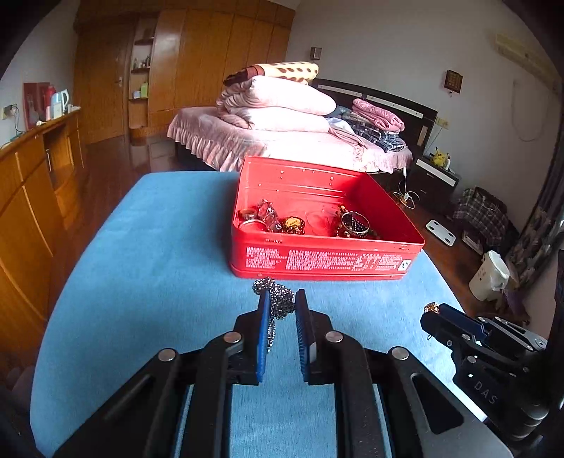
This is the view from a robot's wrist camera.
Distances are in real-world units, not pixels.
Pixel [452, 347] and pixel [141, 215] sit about 418 mm from each other.
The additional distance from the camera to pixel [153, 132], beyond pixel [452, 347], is 2363 mm.
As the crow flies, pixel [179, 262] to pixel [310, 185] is 287 mm.
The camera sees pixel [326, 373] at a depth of 62 mm.
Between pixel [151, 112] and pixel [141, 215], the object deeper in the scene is pixel [151, 112].
